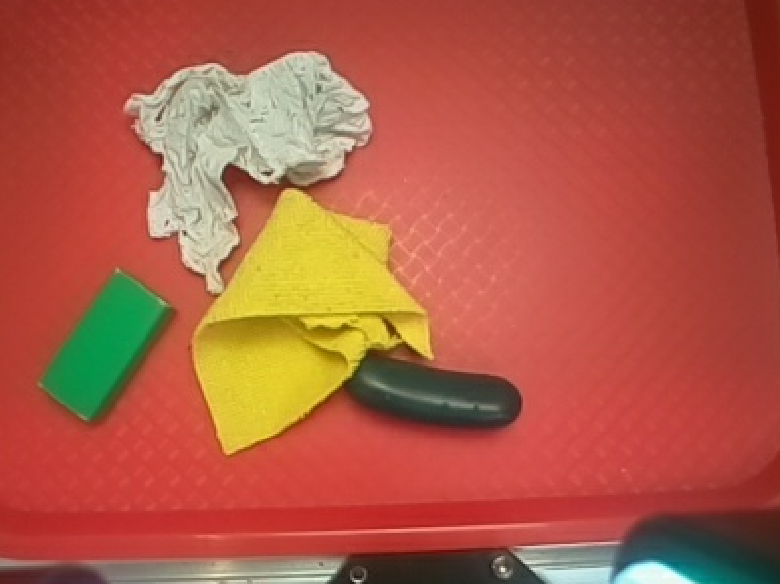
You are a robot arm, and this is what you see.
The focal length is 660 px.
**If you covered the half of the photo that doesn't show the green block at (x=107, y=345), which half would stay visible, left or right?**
Left.

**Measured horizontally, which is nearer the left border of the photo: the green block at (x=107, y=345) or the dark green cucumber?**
The green block.

